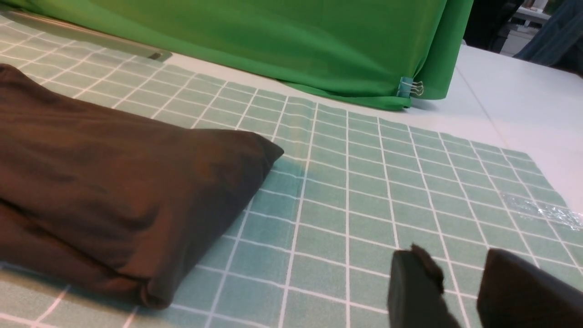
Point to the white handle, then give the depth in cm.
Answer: This photo doesn't show any white handle.
Please tell me whether the spot at pixel (537, 118) or the spot at pixel (162, 167) is farther from the camera.
Answer: The spot at pixel (537, 118)
Locate the binder clip and estimate the distance from the camera (cm).
Answer: (410, 88), 67.7 centimeters
depth of the shirt seen at (104, 182)
(in cm)
Answer: 30.8 centimeters
What's the range from the camera to the spot at pixel (301, 156) in cm?
Answer: 49.3 centimeters
